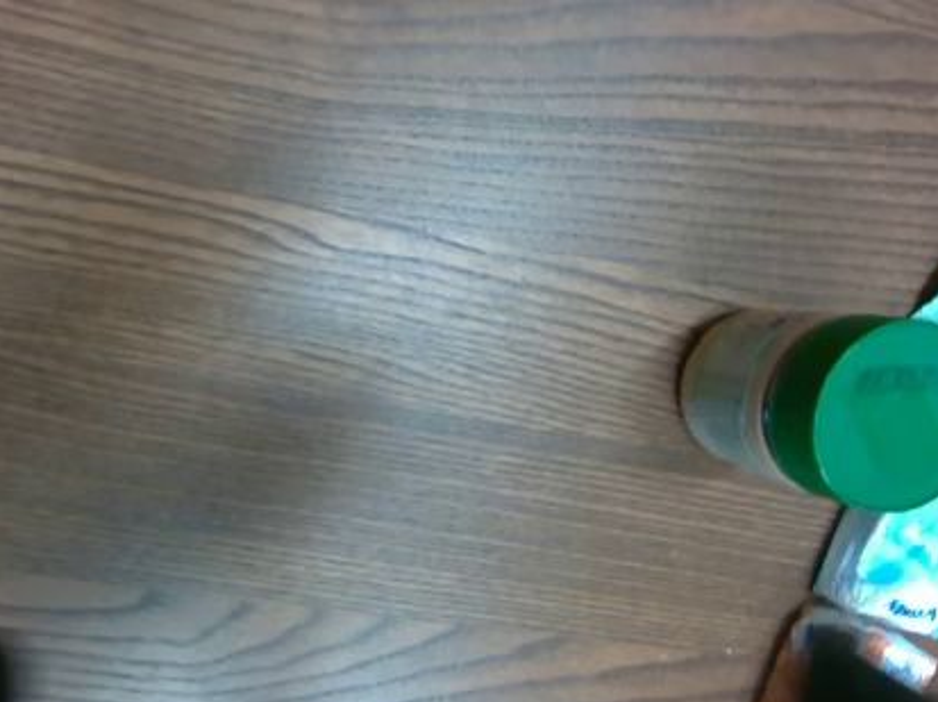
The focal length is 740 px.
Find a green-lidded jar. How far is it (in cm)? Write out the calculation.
Pixel: (839, 400)
Endpoints: (831, 499), (838, 317)
Size in pixels = √((838 - 831)² + (499 - 317)²) = 182 px
Actual size ≈ 6.1 cm
Depth = focal length · actual size / size in pixels = 740 · 6.1 / 182 = 24.8 cm
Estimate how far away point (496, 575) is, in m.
0.32
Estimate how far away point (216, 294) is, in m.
0.29
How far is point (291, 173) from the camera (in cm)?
28.2
